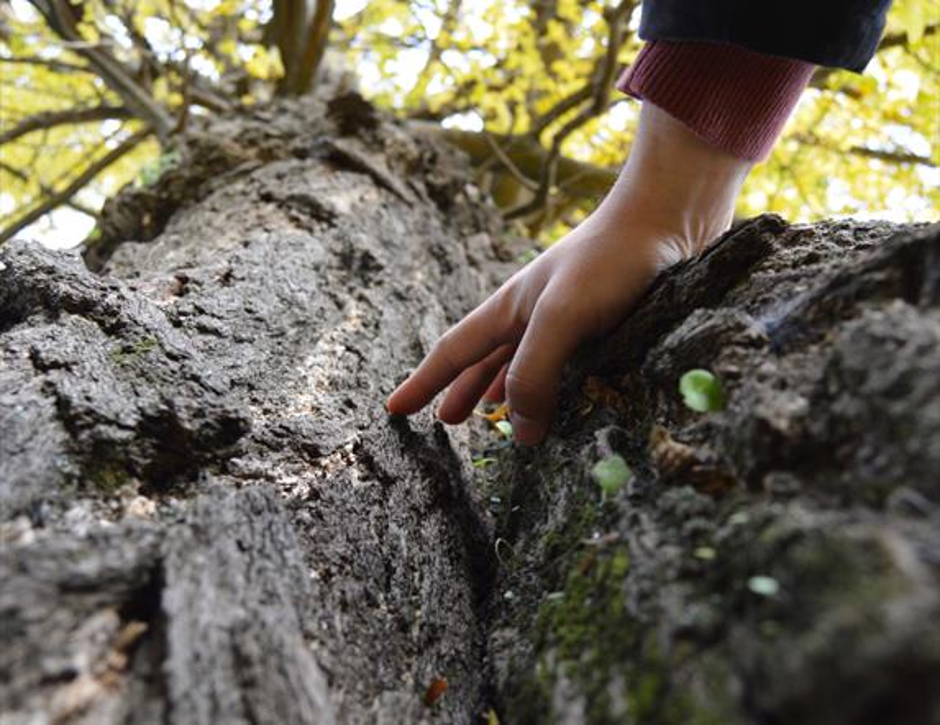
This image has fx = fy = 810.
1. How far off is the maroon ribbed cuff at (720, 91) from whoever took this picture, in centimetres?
40.3 centimetres
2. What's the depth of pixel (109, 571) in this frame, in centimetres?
27.7 centimetres
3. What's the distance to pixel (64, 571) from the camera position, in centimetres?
27.1 centimetres
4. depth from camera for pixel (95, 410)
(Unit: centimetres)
35.4 centimetres
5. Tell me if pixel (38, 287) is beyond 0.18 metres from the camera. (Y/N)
Y
